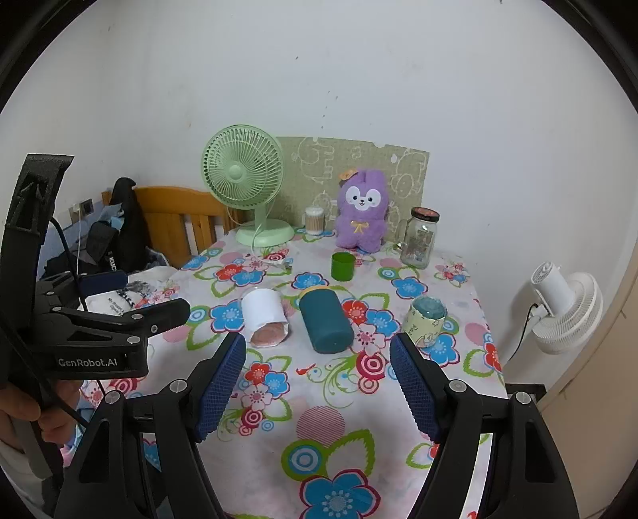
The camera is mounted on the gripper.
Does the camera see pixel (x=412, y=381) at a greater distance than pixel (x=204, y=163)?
no

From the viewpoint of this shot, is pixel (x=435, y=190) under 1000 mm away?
yes

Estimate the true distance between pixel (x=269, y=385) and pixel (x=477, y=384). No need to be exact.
319 mm

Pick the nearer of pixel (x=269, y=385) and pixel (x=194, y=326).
pixel (x=269, y=385)

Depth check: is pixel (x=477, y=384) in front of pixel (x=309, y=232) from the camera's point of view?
yes

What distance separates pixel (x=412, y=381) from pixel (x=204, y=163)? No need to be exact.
633 mm

